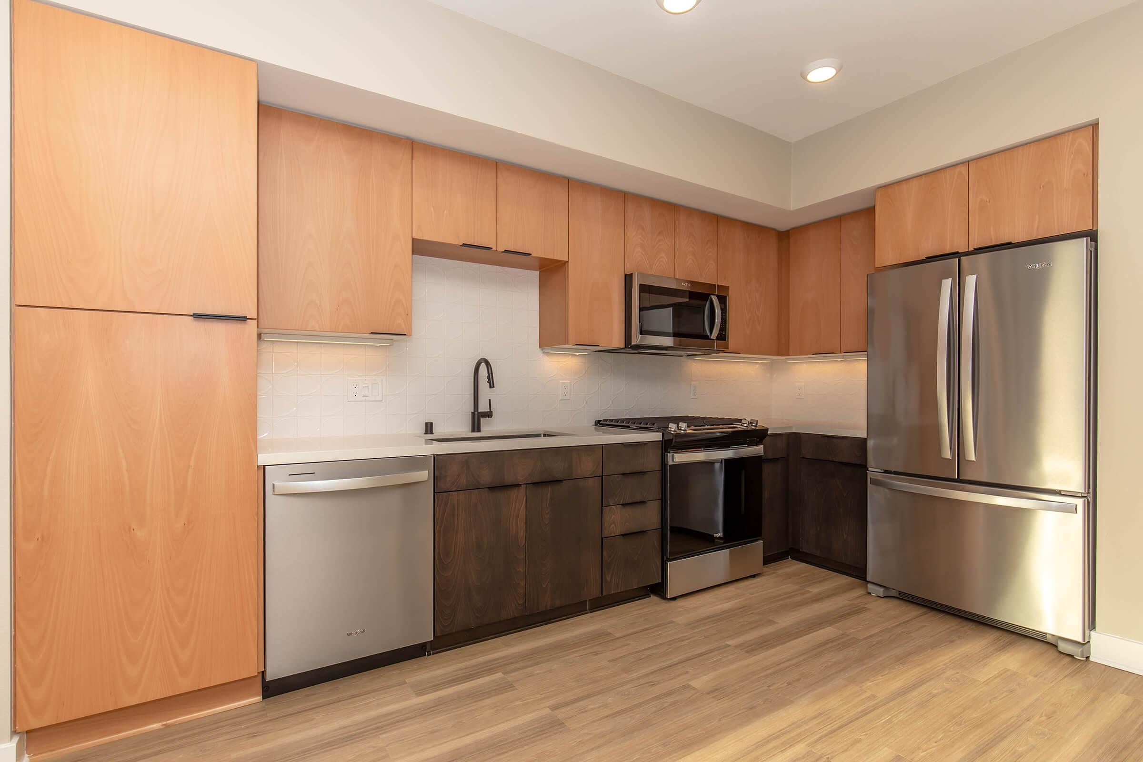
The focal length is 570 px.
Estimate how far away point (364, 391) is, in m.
2.789
